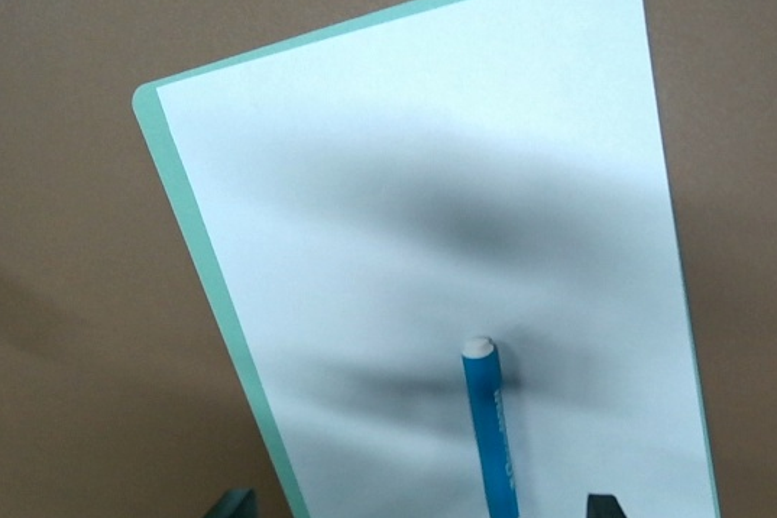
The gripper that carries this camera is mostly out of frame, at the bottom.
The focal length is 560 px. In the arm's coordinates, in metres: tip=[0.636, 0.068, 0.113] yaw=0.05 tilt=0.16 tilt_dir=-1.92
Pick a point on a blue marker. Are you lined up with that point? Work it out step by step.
Blue marker: pixel (481, 355)
Where the gripper would land: (453, 366)
Gap right in the image ≈ 0.014 m
Gap up in the image ≈ 0.010 m
Image right, in the arm's axes = (cos(yaw), sin(yaw)) = (cos(0.05), sin(0.05)) = (0.999, 0.050)
Image up, in the arm's axes = (-sin(yaw), cos(yaw)) = (-0.050, 0.999)
Move = gap right · image right + gap up · image up = 0.014 · (0.999, 0.050) + 0.010 · (-0.050, 0.999) = (0.013, 0.011) m
Goal = tip + move = (0.636, 0.068) + (0.013, 0.011) = (0.649, 0.079) m
Distance to move = √(0.013² + 0.011²) = 0.017 m
Lined up (within 0.02 m)? 0.017 < 0.02, so yes
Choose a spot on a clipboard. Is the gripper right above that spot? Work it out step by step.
Clipboard: pixel (417, 177)
Where the gripper would land: (453, 366)
Gap right in the image ≈ -0.015 m
Gap up in the image ≈ 0.090 m
Image right, in the arm's axes = (cos(yaw), sin(yaw)) = (cos(0.05), sin(0.05)) = (0.999, 0.050)
Image up, in the arm's axes = (-sin(yaw), cos(yaw)) = (-0.050, 0.999)
Move = gap right · image right + gap up · image up = -0.015 · (0.999, 0.050) + 0.090 · (-0.050, 0.999) = (-0.019, 0.089) m
Goal = tip + move = (0.636, 0.068) + (-0.019, 0.089) = (0.617, 0.157) m
Distance to move = √((-0.019)² + 0.089²) = 0.091 m
Lined up (within 0.02 m)? 0.091 ≥ 0.02, so no
